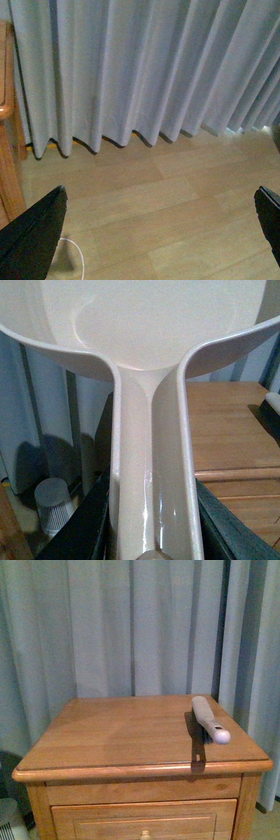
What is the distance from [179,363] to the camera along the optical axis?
0.091m

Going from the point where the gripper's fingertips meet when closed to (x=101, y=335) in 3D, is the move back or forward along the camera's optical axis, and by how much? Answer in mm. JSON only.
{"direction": "forward", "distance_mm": 78}

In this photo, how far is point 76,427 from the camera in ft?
2.671

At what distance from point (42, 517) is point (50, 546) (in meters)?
0.839

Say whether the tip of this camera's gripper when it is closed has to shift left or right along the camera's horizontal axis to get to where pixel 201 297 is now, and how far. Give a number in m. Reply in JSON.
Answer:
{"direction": "right", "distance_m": 0.043}

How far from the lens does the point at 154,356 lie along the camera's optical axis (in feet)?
0.560

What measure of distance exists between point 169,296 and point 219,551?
17.2cm

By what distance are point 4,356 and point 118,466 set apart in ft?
2.378

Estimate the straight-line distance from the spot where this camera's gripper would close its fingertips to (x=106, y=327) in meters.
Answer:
0.127

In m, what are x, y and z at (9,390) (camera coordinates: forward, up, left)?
(0.711, 0.096, 0.414)

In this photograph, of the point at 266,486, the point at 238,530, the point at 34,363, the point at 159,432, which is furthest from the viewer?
the point at 34,363

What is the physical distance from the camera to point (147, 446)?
101 mm

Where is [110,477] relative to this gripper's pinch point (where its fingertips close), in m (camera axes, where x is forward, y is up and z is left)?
(-0.026, 0.004, 0.012)

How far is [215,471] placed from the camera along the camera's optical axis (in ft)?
1.567

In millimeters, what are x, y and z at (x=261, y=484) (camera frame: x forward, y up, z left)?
(518, -141, -263)

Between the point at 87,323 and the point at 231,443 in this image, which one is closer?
the point at 87,323

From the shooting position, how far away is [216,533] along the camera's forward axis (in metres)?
0.068

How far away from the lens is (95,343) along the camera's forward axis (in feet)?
0.590

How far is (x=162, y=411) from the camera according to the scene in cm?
10.0

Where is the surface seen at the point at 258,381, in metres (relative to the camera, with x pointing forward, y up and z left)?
(0.861, 0.137, -0.424)

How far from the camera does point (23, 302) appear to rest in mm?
169

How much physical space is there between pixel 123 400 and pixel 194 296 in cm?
12.8

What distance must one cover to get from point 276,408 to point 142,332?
20.41 inches

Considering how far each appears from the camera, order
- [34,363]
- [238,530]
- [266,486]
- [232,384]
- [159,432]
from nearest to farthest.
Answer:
1. [238,530]
2. [159,432]
3. [266,486]
4. [34,363]
5. [232,384]

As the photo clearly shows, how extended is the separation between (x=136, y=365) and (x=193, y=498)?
11.9cm

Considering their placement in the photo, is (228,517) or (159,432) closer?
(228,517)

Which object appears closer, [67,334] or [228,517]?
[228,517]
